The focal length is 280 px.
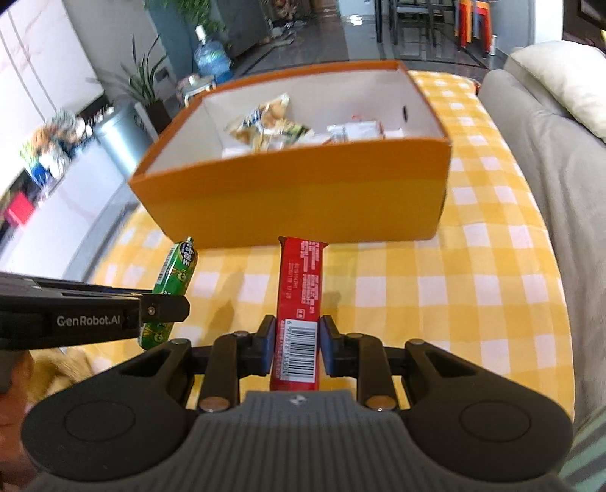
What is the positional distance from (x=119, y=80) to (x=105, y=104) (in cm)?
22.9

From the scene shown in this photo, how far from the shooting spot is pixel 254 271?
28.3cm

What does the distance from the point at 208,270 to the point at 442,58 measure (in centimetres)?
248.0

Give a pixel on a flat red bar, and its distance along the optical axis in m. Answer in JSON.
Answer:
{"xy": [300, 291], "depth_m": 0.145}

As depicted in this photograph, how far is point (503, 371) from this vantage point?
0.556ft

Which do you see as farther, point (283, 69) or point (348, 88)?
point (283, 69)

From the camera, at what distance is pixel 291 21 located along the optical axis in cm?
352.9

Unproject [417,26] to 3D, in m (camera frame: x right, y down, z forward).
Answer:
(1.437, -2.791, 2.387)

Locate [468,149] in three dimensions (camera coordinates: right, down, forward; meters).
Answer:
(0.238, -0.149, 0.329)

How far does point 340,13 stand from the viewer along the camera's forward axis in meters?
3.26

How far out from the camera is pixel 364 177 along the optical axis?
210 mm

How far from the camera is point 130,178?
0.24 meters

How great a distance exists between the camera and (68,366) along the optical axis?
0.23m

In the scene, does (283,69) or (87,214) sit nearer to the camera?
(87,214)

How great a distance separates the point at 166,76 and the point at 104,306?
2.48m

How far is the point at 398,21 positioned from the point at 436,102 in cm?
257.4

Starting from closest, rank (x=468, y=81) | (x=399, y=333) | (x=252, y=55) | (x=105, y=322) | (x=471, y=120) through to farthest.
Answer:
(x=105, y=322)
(x=399, y=333)
(x=471, y=120)
(x=468, y=81)
(x=252, y=55)

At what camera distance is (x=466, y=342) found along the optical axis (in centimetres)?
19.4
